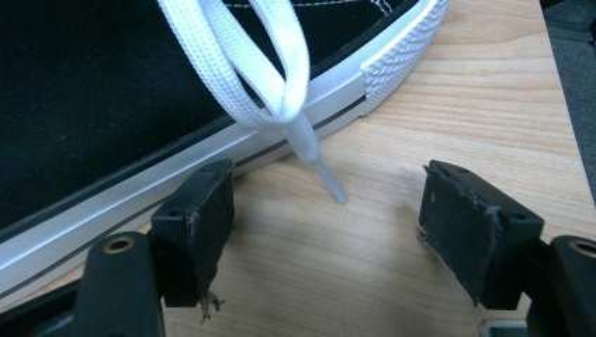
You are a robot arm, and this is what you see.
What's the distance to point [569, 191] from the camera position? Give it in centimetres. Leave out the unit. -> 11.1
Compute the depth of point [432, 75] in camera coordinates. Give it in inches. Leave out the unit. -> 5.5
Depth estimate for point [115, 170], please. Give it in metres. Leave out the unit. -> 0.090
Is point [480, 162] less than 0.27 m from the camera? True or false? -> True.
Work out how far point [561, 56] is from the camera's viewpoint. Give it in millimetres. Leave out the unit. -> 1027
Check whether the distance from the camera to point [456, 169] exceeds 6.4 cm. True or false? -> True.
